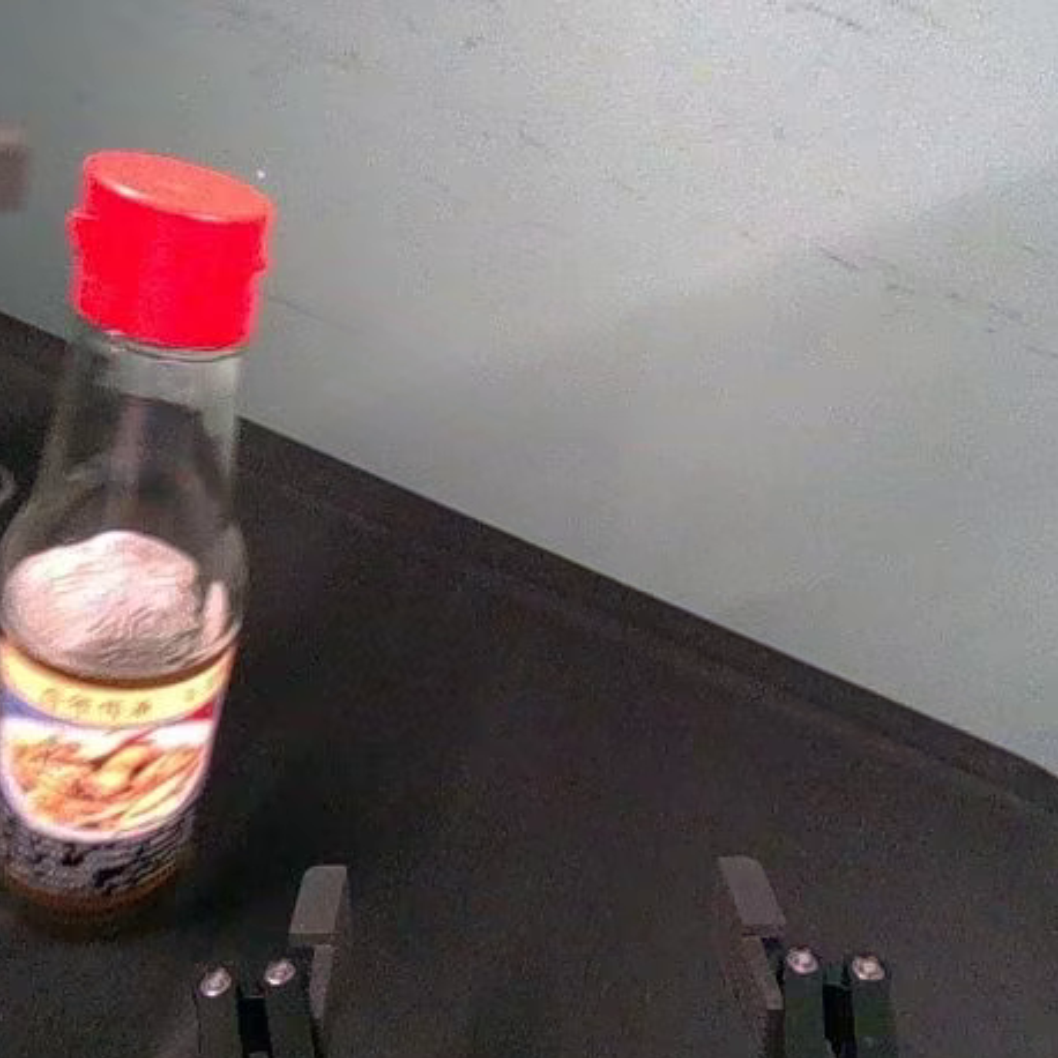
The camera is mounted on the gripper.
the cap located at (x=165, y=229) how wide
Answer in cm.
roughly 2.9cm
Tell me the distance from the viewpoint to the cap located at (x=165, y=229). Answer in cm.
roughly 13.3cm
